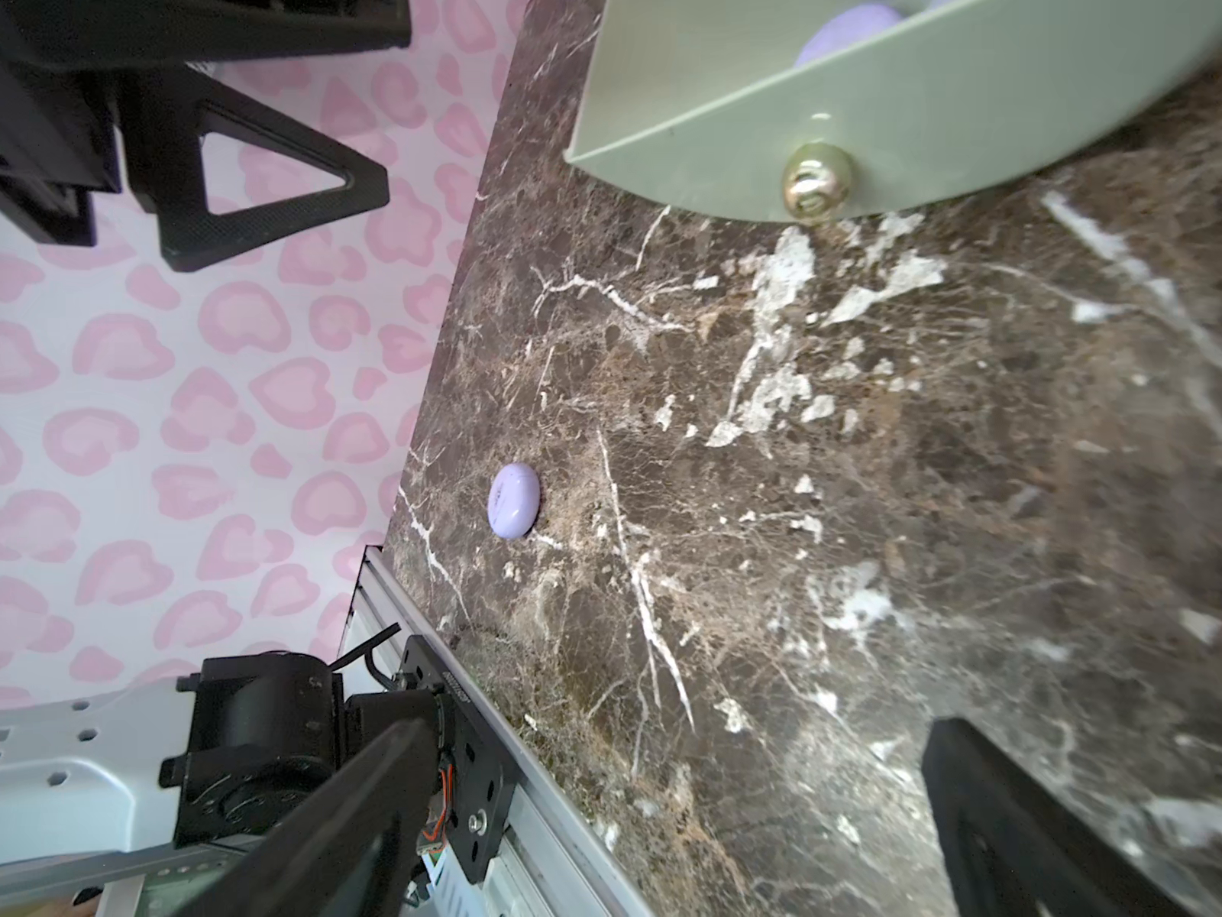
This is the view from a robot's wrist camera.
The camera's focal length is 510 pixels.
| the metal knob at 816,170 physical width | 22 mm |
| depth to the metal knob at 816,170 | 162 mm |
